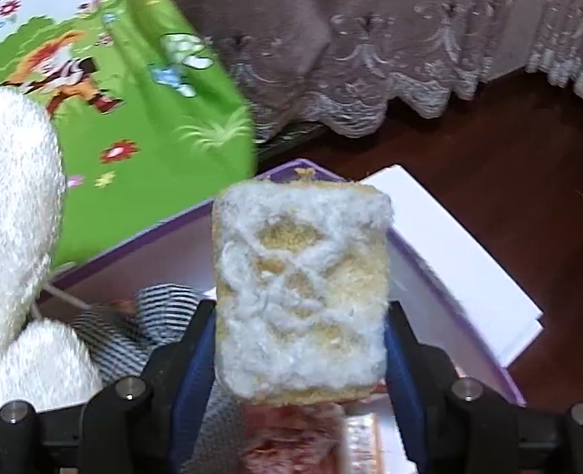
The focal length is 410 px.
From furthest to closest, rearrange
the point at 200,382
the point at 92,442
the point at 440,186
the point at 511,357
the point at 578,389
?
1. the point at 440,186
2. the point at 578,389
3. the point at 511,357
4. the point at 200,382
5. the point at 92,442

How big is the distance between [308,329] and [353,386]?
0.020 m

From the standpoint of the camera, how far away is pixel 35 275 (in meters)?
0.128

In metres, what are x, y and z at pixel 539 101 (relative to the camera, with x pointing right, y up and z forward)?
(0.968, 0.509, 1.322)

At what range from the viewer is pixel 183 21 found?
37.9 cm

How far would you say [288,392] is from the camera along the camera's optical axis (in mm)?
101

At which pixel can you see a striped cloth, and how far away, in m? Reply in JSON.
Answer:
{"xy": [154, 328], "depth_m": 0.226}

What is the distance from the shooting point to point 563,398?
0.757 metres

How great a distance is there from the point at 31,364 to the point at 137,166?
0.239 metres

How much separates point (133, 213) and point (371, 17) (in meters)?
0.718

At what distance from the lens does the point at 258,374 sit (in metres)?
0.100

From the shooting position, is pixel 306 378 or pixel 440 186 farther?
pixel 440 186

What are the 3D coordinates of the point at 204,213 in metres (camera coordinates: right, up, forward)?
(-0.064, 0.017, 0.297)

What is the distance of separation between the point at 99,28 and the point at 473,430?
0.623 m

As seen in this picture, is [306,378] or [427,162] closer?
[306,378]

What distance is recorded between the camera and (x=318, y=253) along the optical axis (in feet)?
0.349

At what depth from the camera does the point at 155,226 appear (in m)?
0.283

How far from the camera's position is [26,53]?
47.5cm
